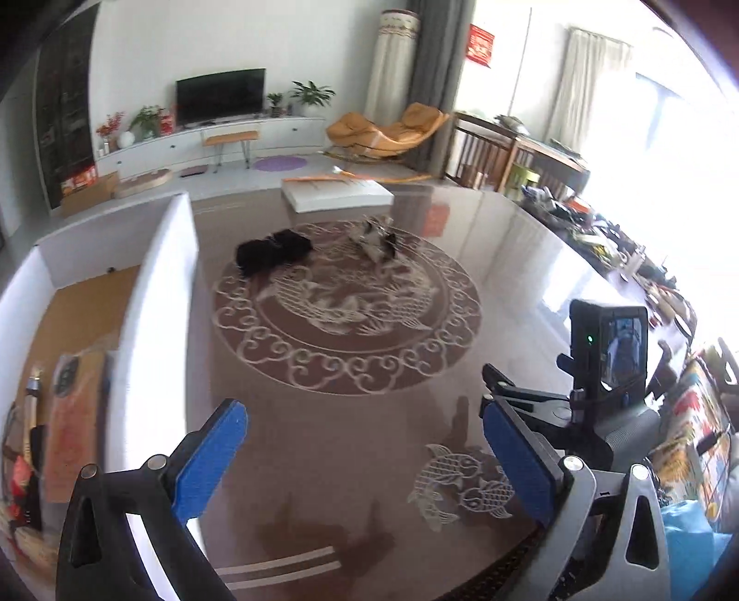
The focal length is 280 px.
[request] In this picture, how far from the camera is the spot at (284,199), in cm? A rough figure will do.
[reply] 53 cm
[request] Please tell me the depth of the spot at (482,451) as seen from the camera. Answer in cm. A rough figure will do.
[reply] 23 cm
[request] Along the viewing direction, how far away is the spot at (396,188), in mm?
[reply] 644 mm
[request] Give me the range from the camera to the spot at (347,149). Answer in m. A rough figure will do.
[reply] 1.94 m
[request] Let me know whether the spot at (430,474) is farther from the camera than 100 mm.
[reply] yes
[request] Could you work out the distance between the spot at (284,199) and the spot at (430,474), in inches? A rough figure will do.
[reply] 21 in
